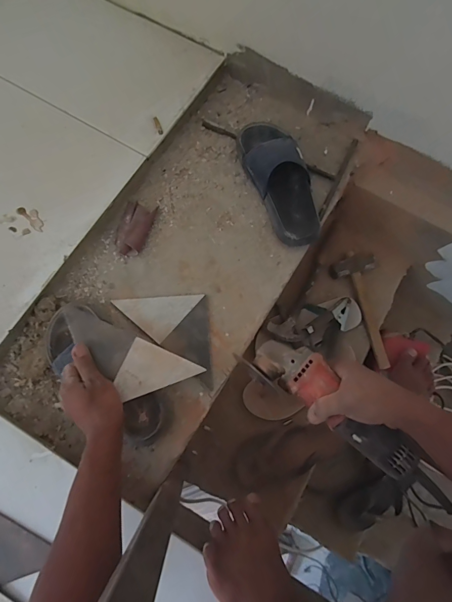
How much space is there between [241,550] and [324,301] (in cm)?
60.2

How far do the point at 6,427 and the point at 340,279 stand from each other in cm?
74.7

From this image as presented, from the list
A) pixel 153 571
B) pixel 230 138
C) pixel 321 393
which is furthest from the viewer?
pixel 230 138

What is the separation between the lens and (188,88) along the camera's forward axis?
2.270 ft

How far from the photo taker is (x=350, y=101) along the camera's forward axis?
66.1 centimetres

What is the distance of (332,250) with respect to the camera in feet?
3.054

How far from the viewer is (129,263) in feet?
2.125

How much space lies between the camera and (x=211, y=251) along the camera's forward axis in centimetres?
66.3

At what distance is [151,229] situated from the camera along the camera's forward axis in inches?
26.37

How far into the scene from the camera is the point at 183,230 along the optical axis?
67.0cm

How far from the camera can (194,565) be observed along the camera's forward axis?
53.5 cm

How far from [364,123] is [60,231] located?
0.613 metres

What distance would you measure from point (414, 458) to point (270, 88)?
0.724 m

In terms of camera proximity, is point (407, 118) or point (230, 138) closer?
point (407, 118)

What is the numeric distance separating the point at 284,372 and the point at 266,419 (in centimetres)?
34.1

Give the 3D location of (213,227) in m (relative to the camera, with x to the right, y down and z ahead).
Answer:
(-0.025, -0.147, 0.688)

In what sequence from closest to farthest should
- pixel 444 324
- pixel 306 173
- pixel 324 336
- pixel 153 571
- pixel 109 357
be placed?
pixel 153 571 → pixel 109 357 → pixel 306 173 → pixel 324 336 → pixel 444 324

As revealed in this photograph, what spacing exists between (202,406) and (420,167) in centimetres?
63.3

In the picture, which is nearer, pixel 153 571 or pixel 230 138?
pixel 153 571

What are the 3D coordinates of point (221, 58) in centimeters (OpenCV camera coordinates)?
(-0.9, -50.6, 71.9)

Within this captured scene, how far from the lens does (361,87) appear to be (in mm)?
627

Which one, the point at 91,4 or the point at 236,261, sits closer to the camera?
the point at 236,261

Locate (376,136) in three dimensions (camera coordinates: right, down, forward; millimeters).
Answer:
(304, -332, 696)
